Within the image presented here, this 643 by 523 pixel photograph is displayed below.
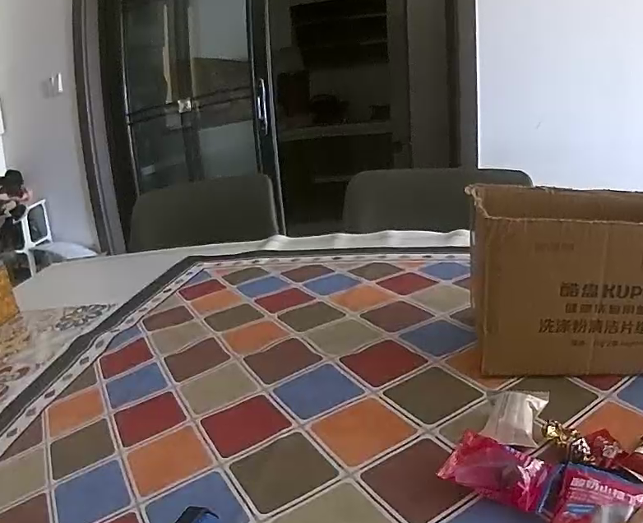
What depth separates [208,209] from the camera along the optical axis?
1.145 meters

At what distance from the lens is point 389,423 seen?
0.392 m

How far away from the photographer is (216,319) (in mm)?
654

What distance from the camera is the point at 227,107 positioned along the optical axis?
6.166 ft

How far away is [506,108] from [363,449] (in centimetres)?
140.7

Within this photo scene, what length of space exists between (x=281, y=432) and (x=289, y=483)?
6.6cm

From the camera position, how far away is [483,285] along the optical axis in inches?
15.94

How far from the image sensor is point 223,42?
70.93 inches

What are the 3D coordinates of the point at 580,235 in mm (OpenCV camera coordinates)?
(203, -27, 366)

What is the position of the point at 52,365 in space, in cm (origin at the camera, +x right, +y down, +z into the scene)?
(-36.7, 11.5, 60.2)

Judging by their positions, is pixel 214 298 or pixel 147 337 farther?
pixel 214 298

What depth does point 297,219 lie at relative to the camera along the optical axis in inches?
145.86

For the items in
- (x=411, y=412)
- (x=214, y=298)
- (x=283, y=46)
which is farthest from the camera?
(x=283, y=46)

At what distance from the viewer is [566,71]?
4.604 feet

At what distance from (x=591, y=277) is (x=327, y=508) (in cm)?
27.7

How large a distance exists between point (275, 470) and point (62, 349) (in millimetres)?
445

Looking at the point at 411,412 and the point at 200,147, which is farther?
the point at 200,147

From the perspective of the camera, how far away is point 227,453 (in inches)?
15.10

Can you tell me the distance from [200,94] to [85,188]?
0.635 metres

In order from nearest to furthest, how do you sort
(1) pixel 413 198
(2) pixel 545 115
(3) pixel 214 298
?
(3) pixel 214 298, (1) pixel 413 198, (2) pixel 545 115

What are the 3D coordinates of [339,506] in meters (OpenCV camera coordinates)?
(0.007, 0.162, 0.311)

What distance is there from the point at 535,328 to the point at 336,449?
7.75 inches

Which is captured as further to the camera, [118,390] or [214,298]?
[214,298]
